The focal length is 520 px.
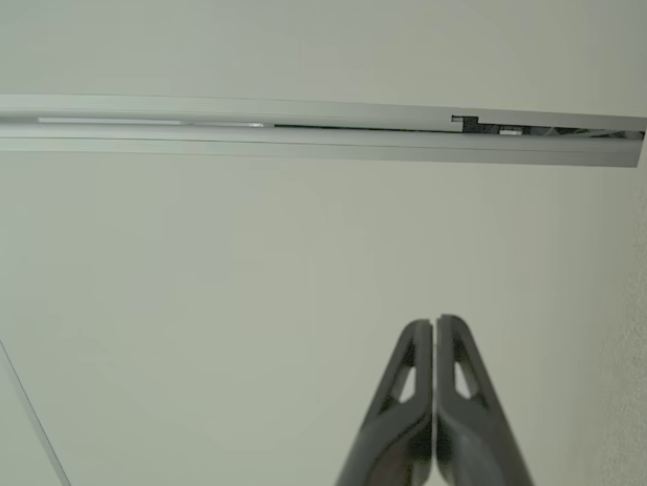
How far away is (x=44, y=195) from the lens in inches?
31.87

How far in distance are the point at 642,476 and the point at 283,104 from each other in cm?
58.0

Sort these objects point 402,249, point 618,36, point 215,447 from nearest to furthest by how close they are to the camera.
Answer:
point 618,36 → point 402,249 → point 215,447

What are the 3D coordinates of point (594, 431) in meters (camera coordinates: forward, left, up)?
(0.387, -0.222, -0.157)

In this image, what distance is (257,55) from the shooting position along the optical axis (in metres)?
0.683

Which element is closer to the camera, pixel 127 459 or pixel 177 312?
pixel 177 312

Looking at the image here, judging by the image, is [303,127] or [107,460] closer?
[303,127]

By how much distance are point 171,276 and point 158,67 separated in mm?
290

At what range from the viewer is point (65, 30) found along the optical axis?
718 mm

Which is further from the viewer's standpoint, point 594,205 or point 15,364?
point 15,364

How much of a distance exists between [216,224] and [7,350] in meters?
0.440

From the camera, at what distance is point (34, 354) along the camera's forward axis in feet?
3.044

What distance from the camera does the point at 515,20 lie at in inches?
23.71

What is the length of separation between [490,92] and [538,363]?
0.413 m

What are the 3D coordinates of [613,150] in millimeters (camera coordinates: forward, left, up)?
(632, -377, 125)

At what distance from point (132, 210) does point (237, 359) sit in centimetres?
27.0

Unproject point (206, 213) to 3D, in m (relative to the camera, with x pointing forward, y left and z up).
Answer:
(0.774, 0.159, 0.039)

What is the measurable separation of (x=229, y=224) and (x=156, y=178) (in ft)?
0.358

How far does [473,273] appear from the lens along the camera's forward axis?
0.728m

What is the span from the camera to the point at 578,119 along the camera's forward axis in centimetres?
62.7

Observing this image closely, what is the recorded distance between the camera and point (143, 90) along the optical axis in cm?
72.6

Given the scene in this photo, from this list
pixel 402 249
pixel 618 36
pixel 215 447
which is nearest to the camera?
pixel 618 36

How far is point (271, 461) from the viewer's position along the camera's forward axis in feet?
3.050
